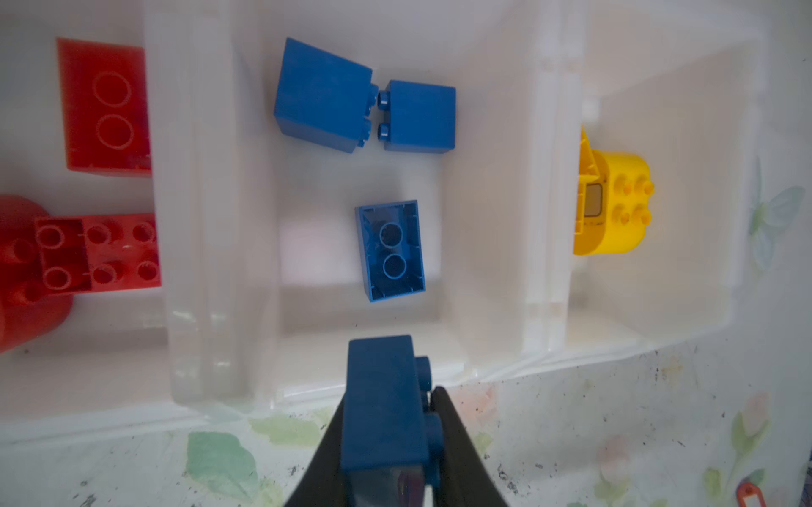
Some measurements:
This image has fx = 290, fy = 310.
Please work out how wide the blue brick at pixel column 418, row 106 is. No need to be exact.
4 centimetres
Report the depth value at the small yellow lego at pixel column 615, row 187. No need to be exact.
16 centimetres
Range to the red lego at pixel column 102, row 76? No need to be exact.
12 centimetres
